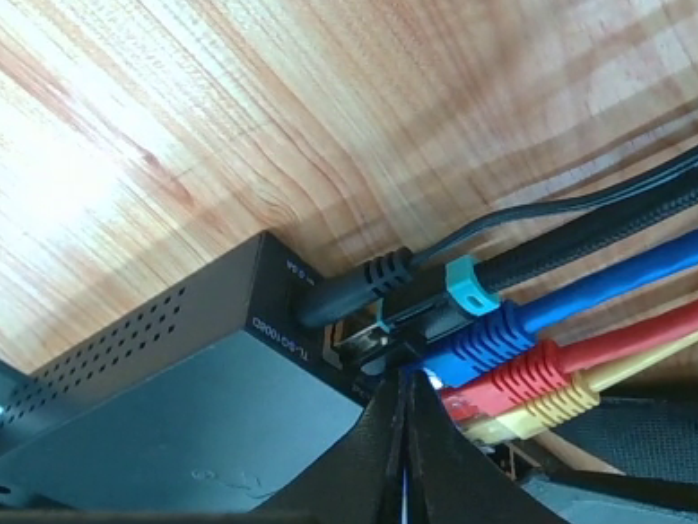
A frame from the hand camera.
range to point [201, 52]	0.116m
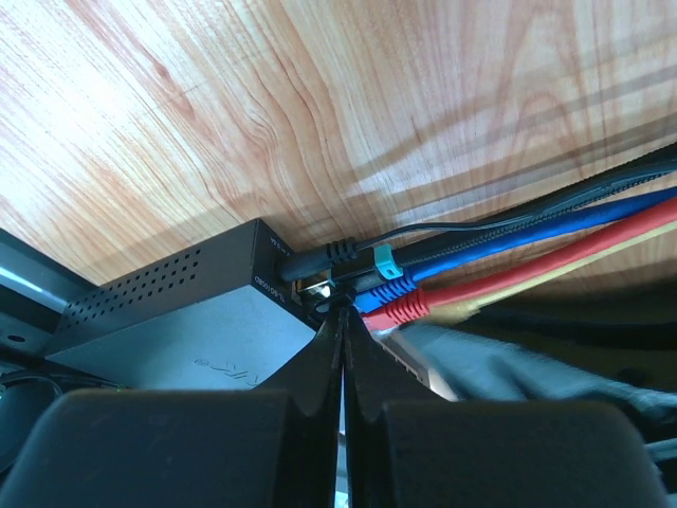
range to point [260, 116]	0.103m
